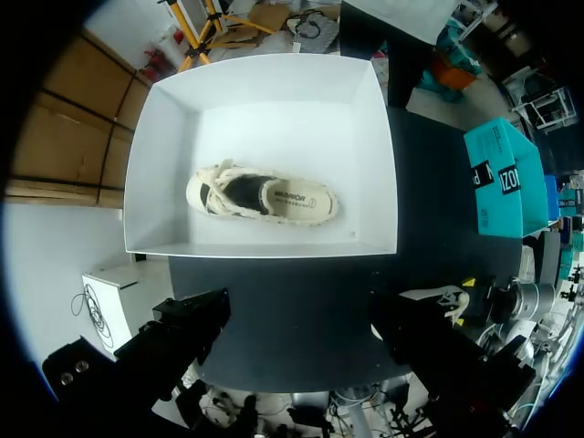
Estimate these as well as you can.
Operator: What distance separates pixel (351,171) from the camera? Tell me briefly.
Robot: Seen from the camera, pixel (351,171) lies at a depth of 34.4 cm.
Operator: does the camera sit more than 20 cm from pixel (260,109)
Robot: yes
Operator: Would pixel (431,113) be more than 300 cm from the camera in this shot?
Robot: no
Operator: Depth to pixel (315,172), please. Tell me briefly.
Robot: Measured from the camera, pixel (315,172) is 34.2 cm away.
